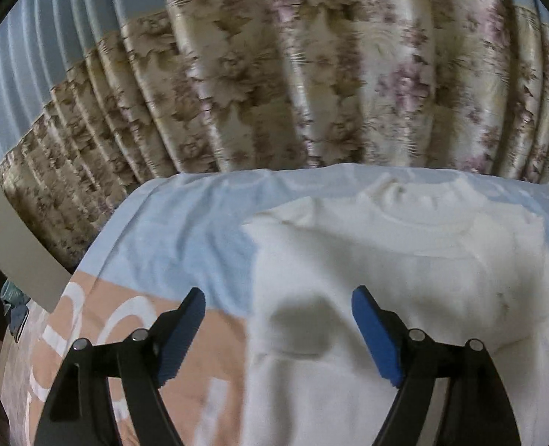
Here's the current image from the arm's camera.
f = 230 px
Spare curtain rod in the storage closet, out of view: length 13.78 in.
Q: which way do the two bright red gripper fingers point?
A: The gripper fingers are black, not red, and they point up into the frame.
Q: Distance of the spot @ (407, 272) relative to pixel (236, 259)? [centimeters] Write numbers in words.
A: Eighteen centimetres.
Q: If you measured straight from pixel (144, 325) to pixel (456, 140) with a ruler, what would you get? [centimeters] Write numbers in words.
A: Seventy-one centimetres.
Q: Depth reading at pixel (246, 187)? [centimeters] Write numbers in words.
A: Thirty-four centimetres.
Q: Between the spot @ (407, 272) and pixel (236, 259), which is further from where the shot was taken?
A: Pixel (236, 259).
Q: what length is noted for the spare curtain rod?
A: 13.78 in
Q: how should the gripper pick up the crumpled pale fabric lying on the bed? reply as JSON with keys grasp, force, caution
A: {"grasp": "pinch a raised fold from above", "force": "light", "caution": "lift slowly so the bedding underneath isn't pulled up too"}
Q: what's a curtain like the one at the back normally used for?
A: It's normally hung over a window to block light and give privacy.
